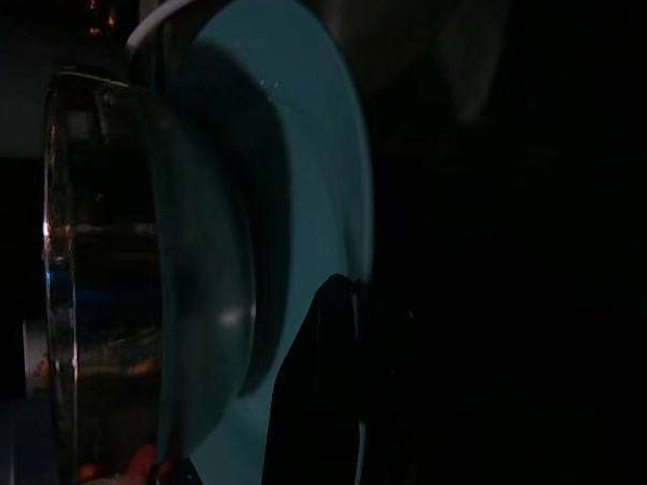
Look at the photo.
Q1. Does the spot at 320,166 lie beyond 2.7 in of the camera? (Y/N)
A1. Y

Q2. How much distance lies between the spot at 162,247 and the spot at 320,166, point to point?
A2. Around 2.1 in

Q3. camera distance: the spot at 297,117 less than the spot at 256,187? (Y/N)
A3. Y

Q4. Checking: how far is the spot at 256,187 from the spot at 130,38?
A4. Around 12.6 in

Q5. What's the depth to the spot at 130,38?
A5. Around 15.6 in

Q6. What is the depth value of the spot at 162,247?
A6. Around 4.9 in

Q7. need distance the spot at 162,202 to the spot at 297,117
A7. Around 2.1 in

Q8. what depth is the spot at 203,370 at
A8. Around 5.3 in

